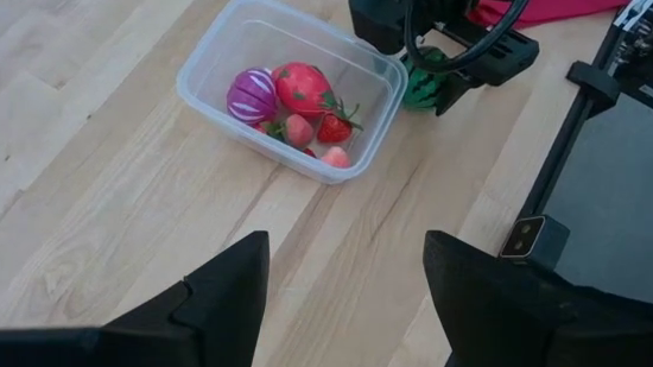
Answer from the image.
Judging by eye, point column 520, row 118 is 421 mm from the camera.
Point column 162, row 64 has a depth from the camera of 403 mm.
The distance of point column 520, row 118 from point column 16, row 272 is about 522 mm.
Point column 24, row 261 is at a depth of 340 mm.
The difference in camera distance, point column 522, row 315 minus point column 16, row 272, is -272 mm.
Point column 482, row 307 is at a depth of 77 mm.
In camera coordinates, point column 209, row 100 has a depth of 394 mm.
